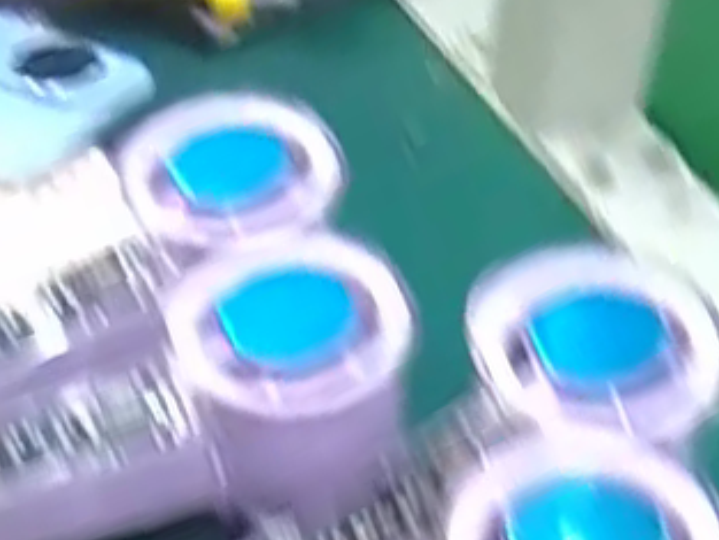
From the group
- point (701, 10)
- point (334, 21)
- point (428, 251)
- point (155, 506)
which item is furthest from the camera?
point (701, 10)

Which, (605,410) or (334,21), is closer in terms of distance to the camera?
(605,410)

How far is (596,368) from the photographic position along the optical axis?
32.6cm

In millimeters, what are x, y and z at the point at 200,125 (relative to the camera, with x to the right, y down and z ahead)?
(-43, -39, 389)

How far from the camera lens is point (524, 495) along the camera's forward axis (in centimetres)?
30.1

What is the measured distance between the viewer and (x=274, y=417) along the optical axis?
0.32 m

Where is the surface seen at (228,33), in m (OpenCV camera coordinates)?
(-0.048, -0.087, 0.525)

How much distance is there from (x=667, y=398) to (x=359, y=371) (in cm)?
6.9

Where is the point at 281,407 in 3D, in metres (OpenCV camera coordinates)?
(-0.017, 0.031, 0.320)

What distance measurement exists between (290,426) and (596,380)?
2.74 inches

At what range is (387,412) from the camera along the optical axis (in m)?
0.32

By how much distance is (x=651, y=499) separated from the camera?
11.70 inches

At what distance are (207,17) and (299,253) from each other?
19.6cm

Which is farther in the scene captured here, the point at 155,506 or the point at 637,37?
the point at 637,37

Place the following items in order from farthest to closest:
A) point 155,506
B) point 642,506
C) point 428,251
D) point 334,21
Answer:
1. point 334,21
2. point 428,251
3. point 155,506
4. point 642,506

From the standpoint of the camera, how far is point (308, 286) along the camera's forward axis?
0.34m

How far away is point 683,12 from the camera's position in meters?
0.63

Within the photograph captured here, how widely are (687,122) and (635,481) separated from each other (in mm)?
375

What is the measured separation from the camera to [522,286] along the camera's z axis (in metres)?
0.34

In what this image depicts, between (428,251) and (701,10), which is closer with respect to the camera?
(428,251)

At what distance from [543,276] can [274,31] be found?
0.22 metres

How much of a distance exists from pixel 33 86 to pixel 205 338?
7.03 inches

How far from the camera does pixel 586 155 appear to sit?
1.583 feet
